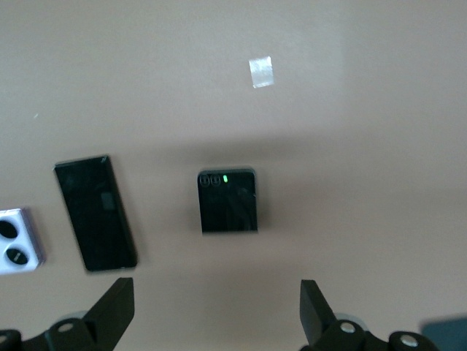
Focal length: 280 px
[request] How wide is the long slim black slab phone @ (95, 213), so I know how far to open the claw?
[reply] approximately 73 mm
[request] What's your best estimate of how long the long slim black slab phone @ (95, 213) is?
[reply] approximately 153 mm
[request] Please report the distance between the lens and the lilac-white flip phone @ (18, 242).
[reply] approximately 374 mm
